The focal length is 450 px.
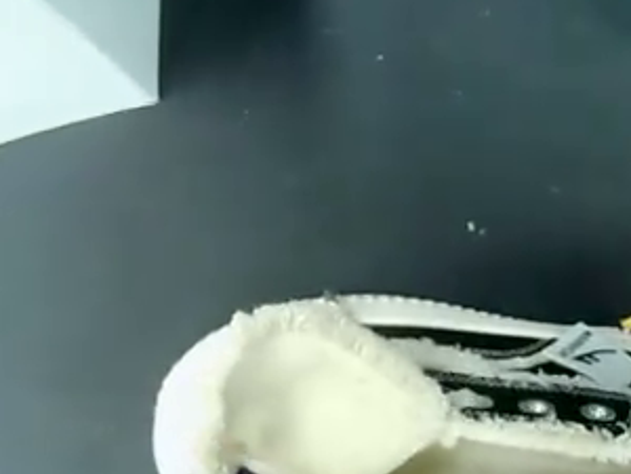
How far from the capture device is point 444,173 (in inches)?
7.78

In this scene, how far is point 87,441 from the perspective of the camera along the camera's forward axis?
0.190m

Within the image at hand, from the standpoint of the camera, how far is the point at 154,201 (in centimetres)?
20.1

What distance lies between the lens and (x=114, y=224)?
0.657 feet

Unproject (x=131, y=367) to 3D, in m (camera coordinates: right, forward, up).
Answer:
(-0.087, 0.193, -0.062)

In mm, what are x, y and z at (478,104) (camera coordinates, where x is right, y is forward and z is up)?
(80, 200, 66)

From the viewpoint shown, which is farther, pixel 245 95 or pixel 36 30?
pixel 245 95

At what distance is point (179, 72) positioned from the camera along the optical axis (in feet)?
0.677

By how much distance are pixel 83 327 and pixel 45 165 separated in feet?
0.299

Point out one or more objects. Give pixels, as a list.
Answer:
- tongue (310, 435)

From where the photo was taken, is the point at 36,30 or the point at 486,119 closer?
the point at 36,30

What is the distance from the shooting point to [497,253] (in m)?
0.193

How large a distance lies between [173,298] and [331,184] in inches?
3.49

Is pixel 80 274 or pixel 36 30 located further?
pixel 80 274

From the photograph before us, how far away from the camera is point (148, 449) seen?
0.619 ft

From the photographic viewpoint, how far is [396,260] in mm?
194

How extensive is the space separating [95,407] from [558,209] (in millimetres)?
250

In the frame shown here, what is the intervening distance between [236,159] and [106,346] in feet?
0.362
